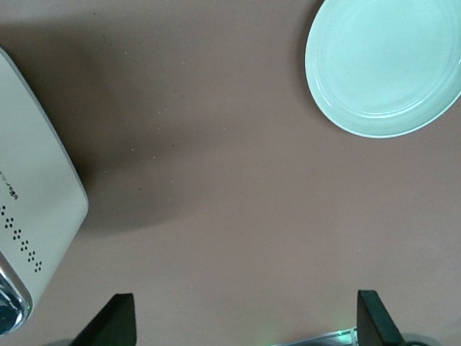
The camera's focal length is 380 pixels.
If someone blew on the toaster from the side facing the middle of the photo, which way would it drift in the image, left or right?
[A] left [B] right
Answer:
A
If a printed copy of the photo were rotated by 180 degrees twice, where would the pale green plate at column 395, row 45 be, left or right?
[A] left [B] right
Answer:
B
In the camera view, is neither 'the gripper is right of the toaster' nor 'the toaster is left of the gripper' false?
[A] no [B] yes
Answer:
B
